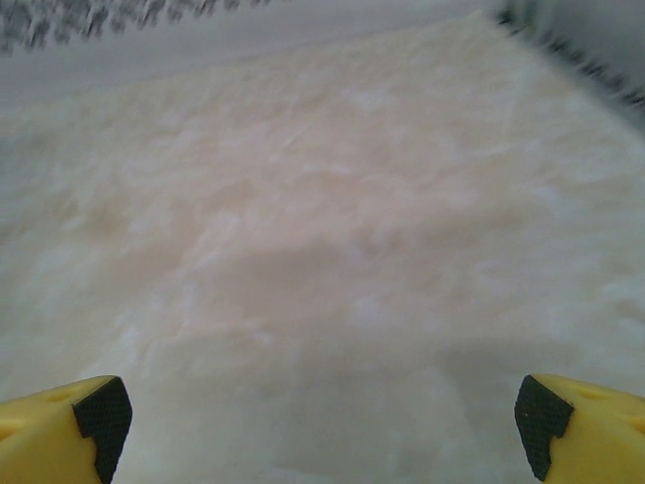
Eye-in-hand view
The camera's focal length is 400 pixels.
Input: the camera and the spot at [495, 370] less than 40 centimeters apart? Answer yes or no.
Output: Yes.
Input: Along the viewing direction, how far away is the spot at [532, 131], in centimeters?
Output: 25.5 centimeters.
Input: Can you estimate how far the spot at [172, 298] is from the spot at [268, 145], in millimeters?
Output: 135 millimeters.
